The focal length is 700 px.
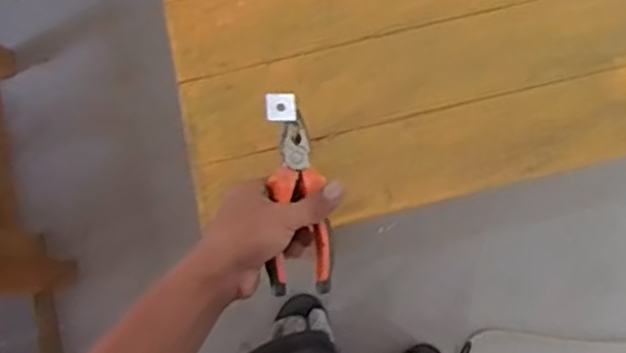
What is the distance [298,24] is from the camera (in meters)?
0.759

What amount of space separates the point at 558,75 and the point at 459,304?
0.895 meters

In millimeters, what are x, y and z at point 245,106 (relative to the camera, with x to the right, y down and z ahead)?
(-70, -77, 748)

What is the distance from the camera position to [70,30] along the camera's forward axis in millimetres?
1506

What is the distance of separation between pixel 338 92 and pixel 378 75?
4.7 centimetres

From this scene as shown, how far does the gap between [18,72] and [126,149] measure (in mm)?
265

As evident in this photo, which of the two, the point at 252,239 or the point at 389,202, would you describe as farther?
the point at 389,202

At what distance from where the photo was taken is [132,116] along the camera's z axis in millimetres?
1557

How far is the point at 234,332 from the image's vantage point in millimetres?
1342

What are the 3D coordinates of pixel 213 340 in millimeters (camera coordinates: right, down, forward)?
(-174, 288, 1315)

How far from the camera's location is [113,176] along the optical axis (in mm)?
1539

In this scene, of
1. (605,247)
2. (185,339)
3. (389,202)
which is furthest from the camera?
(605,247)

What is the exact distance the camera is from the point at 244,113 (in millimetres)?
744

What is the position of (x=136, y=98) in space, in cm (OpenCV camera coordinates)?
(-38.7, -17.6, 157.0)

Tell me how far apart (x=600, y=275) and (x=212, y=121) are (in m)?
0.996

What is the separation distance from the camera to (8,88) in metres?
1.428

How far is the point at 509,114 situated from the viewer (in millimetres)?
720

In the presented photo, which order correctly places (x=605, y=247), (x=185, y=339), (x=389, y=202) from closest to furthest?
(x=185, y=339)
(x=389, y=202)
(x=605, y=247)

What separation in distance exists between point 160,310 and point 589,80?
19.16 inches

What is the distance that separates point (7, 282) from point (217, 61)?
0.663 meters

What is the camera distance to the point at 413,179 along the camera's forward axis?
2.377 feet

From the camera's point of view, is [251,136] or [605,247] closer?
[251,136]

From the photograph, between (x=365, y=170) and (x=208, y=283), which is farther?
(x=365, y=170)
